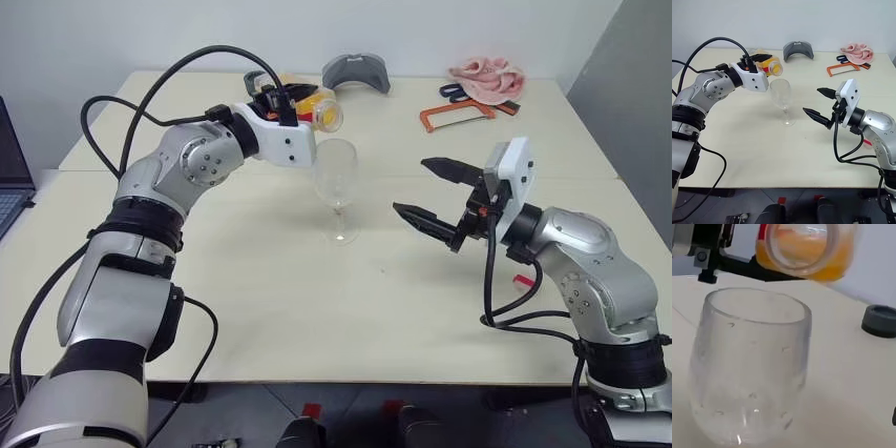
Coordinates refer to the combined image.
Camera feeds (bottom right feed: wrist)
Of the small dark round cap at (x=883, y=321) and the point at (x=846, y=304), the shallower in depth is the small dark round cap at (x=883, y=321).
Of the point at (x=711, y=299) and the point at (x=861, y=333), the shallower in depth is the point at (x=711, y=299).
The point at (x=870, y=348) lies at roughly 60cm from the camera.
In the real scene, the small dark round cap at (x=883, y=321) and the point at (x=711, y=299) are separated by 46cm, point to point.
